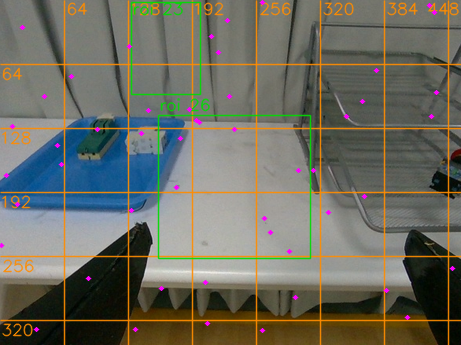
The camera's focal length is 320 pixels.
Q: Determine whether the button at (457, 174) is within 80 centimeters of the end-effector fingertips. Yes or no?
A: yes
